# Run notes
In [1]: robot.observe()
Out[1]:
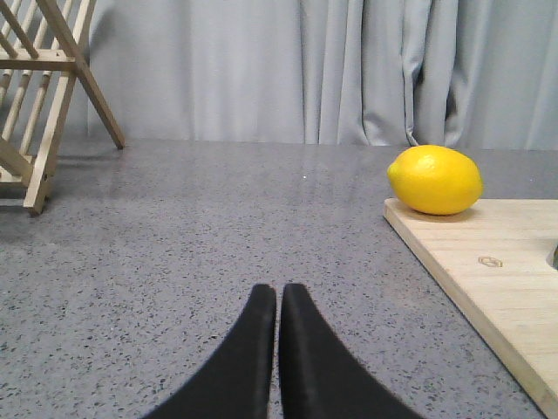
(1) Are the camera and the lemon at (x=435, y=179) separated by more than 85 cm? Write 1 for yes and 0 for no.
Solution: 0
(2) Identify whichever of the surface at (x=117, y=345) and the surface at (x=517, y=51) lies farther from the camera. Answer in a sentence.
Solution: Depth comparison of the surface at (x=117, y=345) and the surface at (x=517, y=51): the farther is the surface at (x=517, y=51).
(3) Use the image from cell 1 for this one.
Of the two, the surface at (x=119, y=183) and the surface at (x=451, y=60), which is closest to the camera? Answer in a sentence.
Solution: Of the surface at (x=119, y=183) and the surface at (x=451, y=60), the shallower in depth is the surface at (x=119, y=183).
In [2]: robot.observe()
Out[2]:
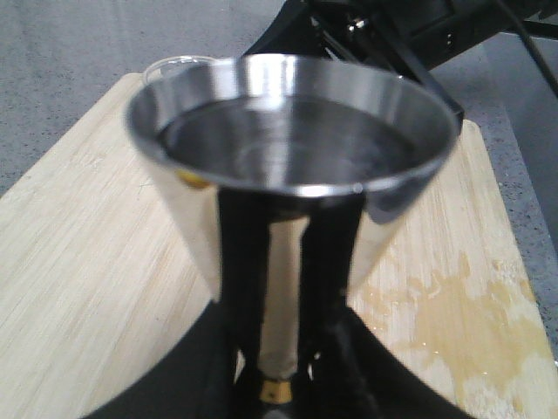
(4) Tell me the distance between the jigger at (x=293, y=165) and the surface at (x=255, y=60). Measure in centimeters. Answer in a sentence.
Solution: The segment joining the jigger at (x=293, y=165) and the surface at (x=255, y=60) has a length of 2.8 cm.
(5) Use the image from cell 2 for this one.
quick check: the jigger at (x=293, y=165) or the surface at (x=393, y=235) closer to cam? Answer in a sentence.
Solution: The jigger at (x=293, y=165) and the surface at (x=393, y=235) differ in depth, and the closer of them is the jigger at (x=293, y=165).
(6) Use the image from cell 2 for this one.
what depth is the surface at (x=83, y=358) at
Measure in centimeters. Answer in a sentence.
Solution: The depth of the surface at (x=83, y=358) is 17.2 cm.
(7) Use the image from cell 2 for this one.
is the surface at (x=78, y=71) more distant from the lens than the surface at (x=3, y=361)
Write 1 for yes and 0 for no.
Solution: 1
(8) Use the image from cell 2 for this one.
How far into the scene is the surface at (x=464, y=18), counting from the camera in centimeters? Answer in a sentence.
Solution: Relative to the camera, the surface at (x=464, y=18) sits at a depth of 25.0 cm.
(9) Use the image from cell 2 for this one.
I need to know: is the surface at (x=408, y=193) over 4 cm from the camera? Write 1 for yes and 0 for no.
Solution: 1
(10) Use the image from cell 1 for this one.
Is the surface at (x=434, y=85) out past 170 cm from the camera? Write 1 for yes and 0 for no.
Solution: 0
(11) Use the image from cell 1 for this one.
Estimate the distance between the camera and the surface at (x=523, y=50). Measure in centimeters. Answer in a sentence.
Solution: The depth of the surface at (x=523, y=50) is 75.6 cm.
